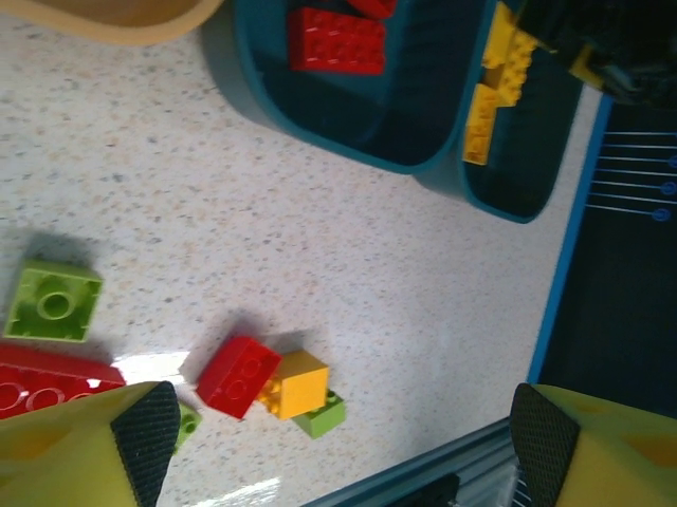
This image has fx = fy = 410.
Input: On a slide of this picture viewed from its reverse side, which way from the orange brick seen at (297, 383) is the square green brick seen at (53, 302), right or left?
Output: right
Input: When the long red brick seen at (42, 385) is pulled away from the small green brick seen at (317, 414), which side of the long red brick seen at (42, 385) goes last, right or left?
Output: right
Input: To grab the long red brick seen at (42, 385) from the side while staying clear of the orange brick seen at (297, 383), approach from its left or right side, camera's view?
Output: left
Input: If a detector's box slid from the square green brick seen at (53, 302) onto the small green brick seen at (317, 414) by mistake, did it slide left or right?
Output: right
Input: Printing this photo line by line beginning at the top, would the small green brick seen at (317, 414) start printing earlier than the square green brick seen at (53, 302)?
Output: no
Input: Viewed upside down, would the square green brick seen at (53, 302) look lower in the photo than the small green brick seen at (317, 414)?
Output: yes
